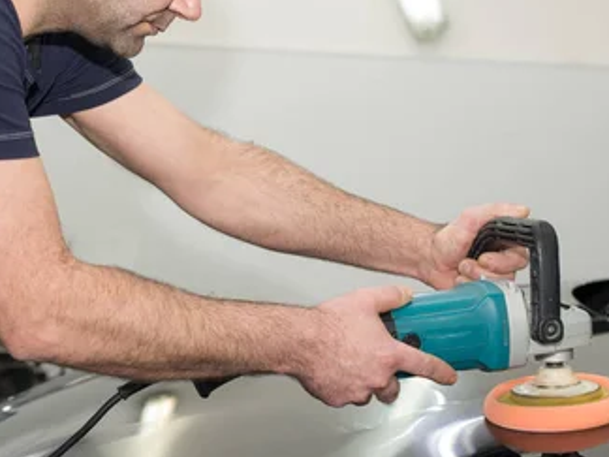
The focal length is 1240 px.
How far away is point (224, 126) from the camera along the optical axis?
4333 mm

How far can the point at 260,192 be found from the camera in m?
2.22

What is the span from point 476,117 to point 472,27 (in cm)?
32

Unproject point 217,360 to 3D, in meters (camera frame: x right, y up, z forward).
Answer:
(-0.11, -0.16, 1.57)

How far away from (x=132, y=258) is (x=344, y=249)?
226cm

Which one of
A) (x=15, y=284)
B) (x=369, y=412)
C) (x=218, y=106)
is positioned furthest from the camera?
(x=218, y=106)

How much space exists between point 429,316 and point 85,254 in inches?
112

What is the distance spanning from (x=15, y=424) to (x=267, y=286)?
98.5 inches

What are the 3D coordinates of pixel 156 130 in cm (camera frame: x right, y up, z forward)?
(-26, 17, 218)

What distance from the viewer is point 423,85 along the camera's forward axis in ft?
14.5

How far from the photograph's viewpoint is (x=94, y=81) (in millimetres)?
2105

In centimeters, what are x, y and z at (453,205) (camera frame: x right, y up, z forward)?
(54, 8, 451)

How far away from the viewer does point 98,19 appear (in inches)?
68.0

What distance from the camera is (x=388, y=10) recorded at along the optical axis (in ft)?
14.4

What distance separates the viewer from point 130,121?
2158mm

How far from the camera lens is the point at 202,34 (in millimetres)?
4265

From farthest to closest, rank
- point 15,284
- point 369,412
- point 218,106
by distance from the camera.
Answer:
point 218,106
point 369,412
point 15,284

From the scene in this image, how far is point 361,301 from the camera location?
161 centimetres

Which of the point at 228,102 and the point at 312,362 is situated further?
the point at 228,102

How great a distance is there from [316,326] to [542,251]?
30 cm

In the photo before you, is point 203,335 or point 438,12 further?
point 438,12

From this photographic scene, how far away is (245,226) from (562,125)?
2.57 m

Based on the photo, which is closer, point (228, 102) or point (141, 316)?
point (141, 316)
